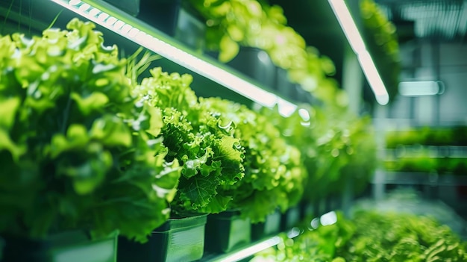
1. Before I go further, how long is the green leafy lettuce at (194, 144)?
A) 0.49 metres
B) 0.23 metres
B
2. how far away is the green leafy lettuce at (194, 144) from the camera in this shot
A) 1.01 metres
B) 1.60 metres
A
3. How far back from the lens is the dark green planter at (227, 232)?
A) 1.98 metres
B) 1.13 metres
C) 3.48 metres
B
